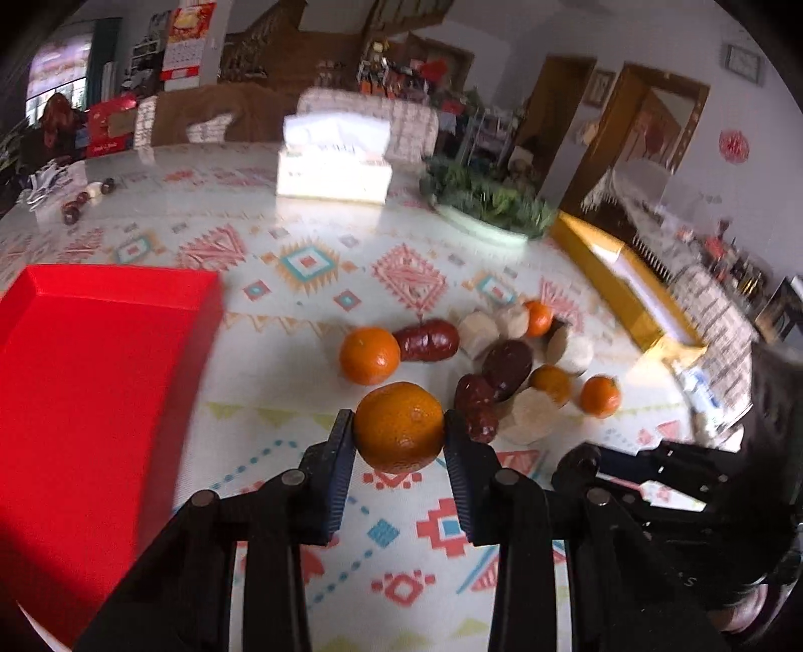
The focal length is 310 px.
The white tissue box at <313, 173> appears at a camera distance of three hundred eleven millimetres.
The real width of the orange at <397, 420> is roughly thirty-four millimetres.
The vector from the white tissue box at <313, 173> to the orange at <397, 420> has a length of three hundred thirteen millimetres.
